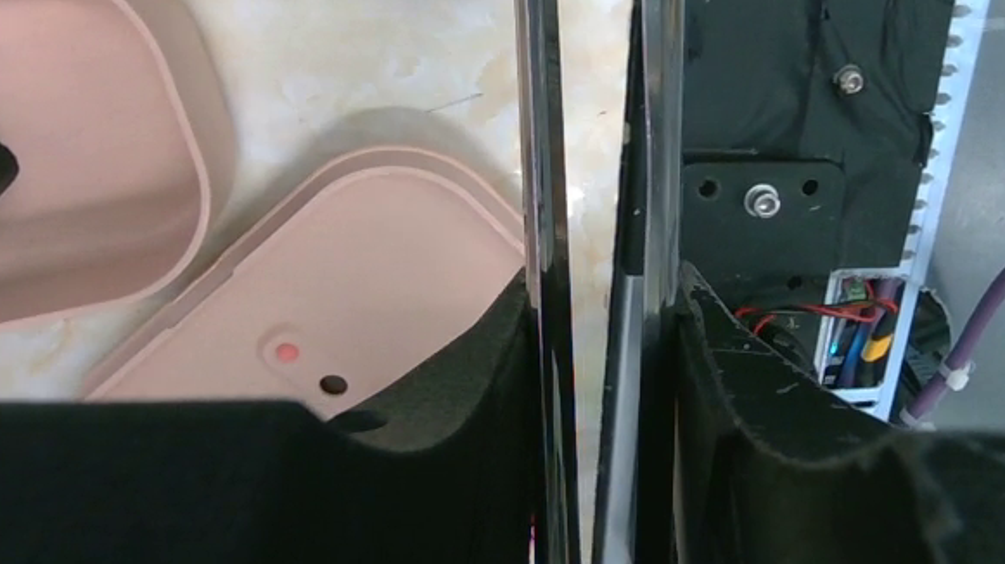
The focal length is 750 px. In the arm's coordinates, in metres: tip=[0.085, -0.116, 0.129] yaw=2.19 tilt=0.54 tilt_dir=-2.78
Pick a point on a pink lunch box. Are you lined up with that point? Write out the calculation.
Pink lunch box: at (54, 99)
Spot straight below the gripper: (556, 121)
Error right in the picture ≈ -0.155 m
Error up in the picture ≈ 0.016 m
Picture right, in the arm's axes = (cos(yaw), sin(yaw)) = (cos(2.19), sin(2.19)) = (-0.580, 0.814)
Picture up, in the arm's axes = (-sin(yaw), cos(yaw)) = (-0.814, -0.580)
Move = error right × picture right + error up × picture up = -0.155 × (-0.580, 0.814) + 0.016 × (-0.814, -0.580) = (0.077, -0.135) m
Goal = tip + move = (0.085, -0.116) + (0.077, -0.135) = (0.162, -0.251) m
Length of the move = √(0.077² + (-0.135)²) = 0.155 m
Lined up (within 0.02 m)? 0.155 ≥ 0.02, so no
